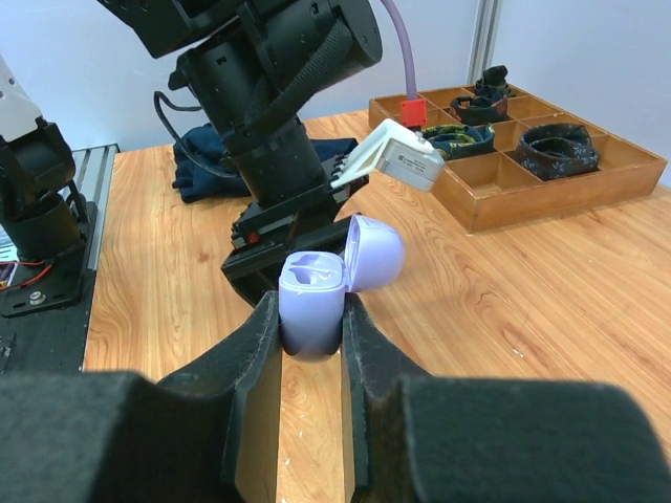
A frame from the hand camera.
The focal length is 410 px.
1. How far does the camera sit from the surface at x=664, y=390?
12 inches
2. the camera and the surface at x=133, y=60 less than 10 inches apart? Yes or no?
no
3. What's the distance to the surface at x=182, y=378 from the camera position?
3 inches
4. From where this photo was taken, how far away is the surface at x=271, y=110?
10 inches
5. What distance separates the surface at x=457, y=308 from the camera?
15 inches
